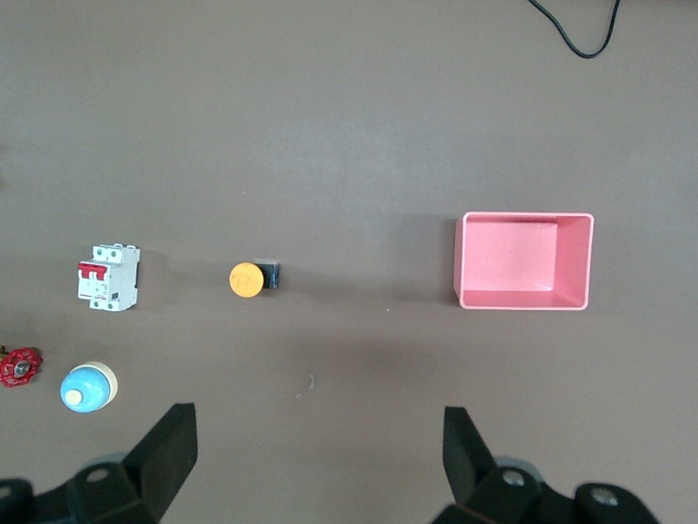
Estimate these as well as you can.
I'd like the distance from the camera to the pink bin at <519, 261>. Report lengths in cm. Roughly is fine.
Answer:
That's 54 cm.
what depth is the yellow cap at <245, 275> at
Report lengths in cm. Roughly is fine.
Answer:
It's roughly 47 cm from the lens.
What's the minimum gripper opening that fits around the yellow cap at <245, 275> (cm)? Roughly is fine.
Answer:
Somewhere near 4 cm.
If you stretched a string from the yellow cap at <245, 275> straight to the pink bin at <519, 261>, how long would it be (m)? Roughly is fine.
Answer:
Roughly 0.34 m.
